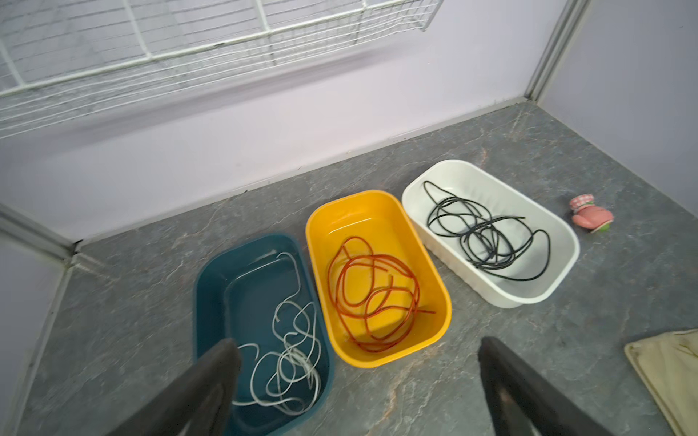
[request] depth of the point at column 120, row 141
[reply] ~43.6 cm
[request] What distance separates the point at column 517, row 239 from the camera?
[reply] ~42.6 cm
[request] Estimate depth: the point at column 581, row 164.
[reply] ~51.3 cm
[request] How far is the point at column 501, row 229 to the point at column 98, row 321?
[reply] ~71.6 cm
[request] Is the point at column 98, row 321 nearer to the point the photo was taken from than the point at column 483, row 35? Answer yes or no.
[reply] Yes
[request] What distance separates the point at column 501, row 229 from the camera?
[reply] ~44.0 cm
